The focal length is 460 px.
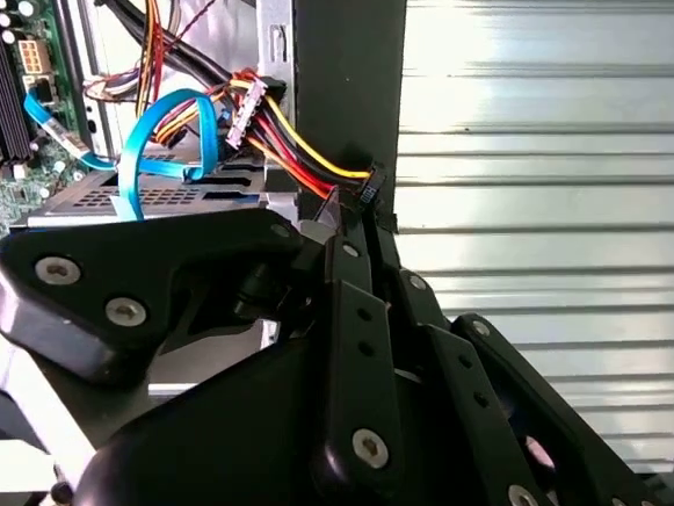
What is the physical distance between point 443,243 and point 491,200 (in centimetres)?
5.1

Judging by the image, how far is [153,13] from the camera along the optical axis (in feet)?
0.80

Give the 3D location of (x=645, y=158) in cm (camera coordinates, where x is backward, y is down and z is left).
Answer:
(-36.5, -7.4, -24.2)

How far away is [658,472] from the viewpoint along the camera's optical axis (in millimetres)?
524

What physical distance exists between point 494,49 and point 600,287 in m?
0.23

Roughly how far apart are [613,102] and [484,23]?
0.12 meters

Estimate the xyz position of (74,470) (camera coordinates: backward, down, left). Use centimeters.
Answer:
(-6.2, 3.0, 3.6)

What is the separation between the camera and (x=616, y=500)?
0.08 metres

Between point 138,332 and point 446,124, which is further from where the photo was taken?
point 446,124

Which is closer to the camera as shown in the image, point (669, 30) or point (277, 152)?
point (277, 152)

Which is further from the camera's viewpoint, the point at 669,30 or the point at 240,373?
the point at 669,30

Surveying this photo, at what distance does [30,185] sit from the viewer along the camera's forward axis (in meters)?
0.33

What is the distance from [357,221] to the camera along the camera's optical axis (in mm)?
143

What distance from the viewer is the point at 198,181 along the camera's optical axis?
0.843 ft

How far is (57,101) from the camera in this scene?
0.30m

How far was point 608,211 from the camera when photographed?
15.07 inches

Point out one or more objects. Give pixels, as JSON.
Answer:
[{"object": "looped blue flat data cable", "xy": [140, 143]}]

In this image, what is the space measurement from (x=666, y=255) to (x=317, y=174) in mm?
377
